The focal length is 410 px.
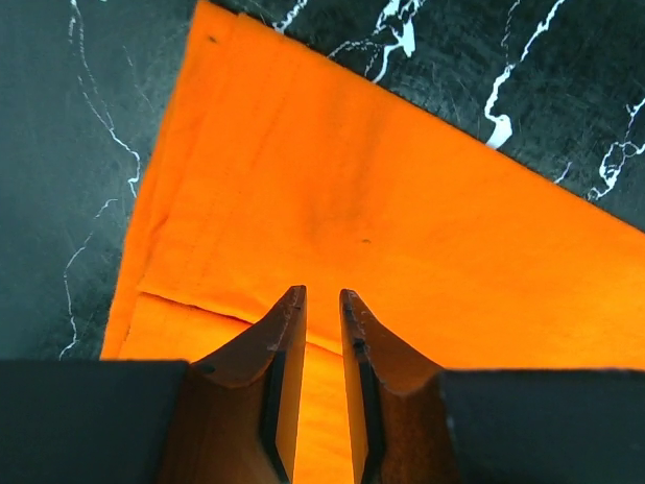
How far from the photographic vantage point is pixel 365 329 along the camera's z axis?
0.102 m

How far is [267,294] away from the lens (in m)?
0.169

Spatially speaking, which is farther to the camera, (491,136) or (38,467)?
(491,136)

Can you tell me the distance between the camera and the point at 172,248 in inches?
6.28

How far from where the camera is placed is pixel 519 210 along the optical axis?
154 millimetres

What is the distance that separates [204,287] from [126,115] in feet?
0.230

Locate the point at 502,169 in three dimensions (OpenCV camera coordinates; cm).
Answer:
(6.7, -2.7, 14.9)

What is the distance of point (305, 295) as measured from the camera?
15.7 centimetres

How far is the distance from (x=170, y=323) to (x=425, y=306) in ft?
0.356

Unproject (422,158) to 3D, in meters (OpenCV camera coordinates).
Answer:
(0.036, -0.030, 0.146)

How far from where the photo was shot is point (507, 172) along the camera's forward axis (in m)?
0.150

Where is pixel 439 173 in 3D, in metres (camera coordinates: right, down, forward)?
(0.043, -0.025, 0.149)

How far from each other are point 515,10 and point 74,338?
21.6 centimetres

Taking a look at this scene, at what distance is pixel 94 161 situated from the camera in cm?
14.8

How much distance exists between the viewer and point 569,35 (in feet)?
0.434

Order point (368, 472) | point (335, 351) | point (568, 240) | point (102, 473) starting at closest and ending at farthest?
point (102, 473) → point (368, 472) → point (568, 240) → point (335, 351)

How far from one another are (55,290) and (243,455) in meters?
0.151

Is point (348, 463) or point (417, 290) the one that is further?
point (348, 463)

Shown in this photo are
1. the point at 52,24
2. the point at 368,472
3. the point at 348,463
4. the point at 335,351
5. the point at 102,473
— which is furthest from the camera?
the point at 348,463

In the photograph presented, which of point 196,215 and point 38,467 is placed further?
point 196,215

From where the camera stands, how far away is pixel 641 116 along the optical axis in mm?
144

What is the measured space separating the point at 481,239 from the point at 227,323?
0.363 feet

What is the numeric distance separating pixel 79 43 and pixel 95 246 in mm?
74
